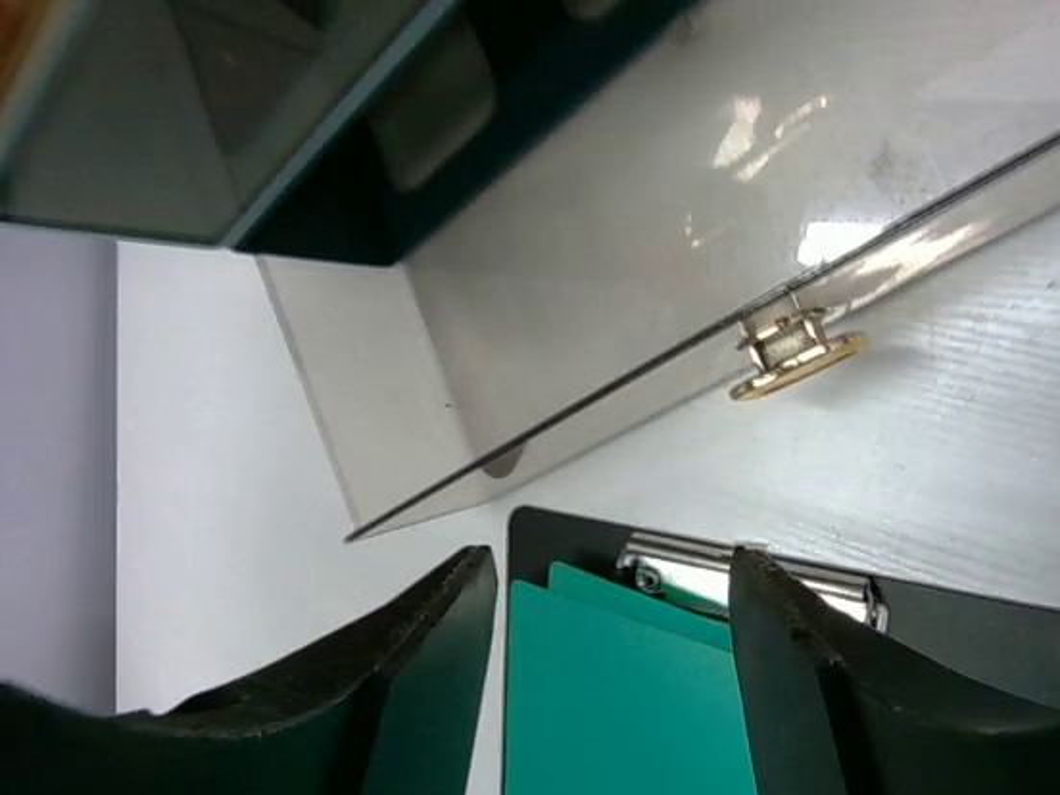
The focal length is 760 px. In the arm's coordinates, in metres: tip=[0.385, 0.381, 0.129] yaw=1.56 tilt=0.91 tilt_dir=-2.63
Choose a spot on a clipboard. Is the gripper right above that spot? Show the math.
Clipboard: pixel (980, 640)
Spot straight below the gripper: (815, 488)
Gap right in the image ≈ 0.052 m
Gap up in the image ≈ -0.043 m
Image right, in the arm's axes = (cos(yaw), sin(yaw)) = (cos(1.56), sin(1.56)) = (0.011, 1.000)
Image up, in the arm's axes = (-sin(yaw), cos(yaw)) = (-1.000, 0.011)
Move = gap right × image right + gap up × image up = 0.052 × (0.011, 1.000) + (-0.043) × (-1.000, 0.011) = (0.044, 0.052) m
Target = tip + move = (0.385, 0.381) + (0.044, 0.052) = (0.429, 0.433) m
Distance to move = √(0.044² + 0.052²) = 0.068 m
Lined up (within 0.02 m)? 0.068 ≥ 0.02, so no
